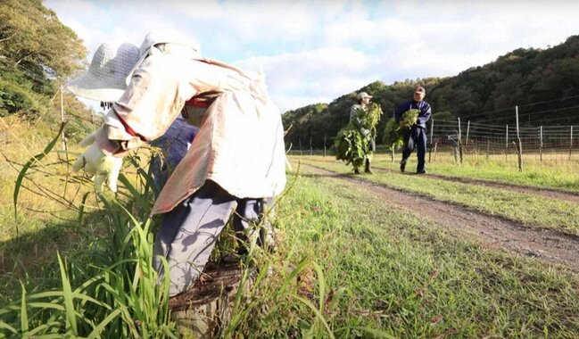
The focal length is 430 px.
In this picture, how far from the camera is the white glove seen at x=98, y=164, in metres?
about 1.46 m
Is the white glove seen at x=98, y=164 more than 0.3 m wide, edge to edge? Answer yes or no.
no
Can u tell how long the white glove seen at x=98, y=164 is
Use metres.
about 0.21 m
What's your best estimate of how long the white bucket hat seen at x=164, y=39 is, in metres?
about 0.30 m
Camera-to-straw hat seen at x=106, y=72 range, in metres?
about 1.78 m
